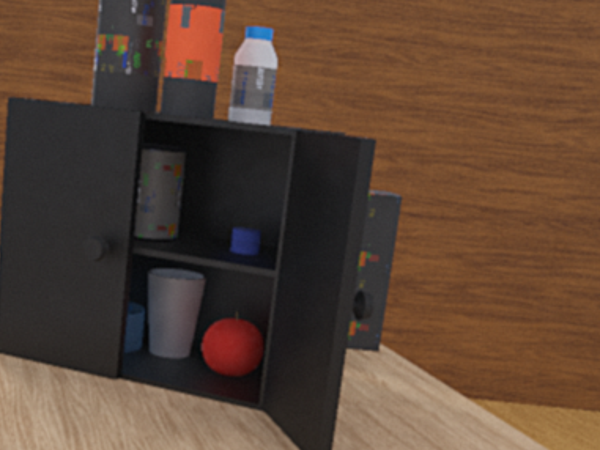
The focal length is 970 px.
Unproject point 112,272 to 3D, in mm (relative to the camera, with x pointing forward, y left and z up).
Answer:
(1057, 207, -52)

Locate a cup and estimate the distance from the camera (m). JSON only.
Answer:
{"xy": [174, 310], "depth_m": 1.167}

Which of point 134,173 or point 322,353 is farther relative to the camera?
point 134,173

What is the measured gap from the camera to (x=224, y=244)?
1.171 m

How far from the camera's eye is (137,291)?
1267 mm

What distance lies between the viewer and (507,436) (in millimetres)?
1061

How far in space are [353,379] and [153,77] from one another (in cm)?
44.4

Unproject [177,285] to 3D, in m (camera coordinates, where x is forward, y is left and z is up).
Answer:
(1.160, 0.148, -0.073)

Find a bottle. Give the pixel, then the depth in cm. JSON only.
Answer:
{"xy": [196, 18], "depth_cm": 104.2}

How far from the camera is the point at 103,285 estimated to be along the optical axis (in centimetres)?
106.2

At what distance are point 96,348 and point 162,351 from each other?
0.410ft

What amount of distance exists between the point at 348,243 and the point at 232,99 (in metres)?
0.322

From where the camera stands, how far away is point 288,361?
962 mm

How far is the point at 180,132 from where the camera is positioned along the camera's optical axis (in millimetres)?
1234

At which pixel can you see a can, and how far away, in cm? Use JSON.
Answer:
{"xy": [159, 192], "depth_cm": 111.2}

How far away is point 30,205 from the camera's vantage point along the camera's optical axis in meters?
1.083

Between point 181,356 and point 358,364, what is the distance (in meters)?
0.253

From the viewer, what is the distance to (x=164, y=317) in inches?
46.02
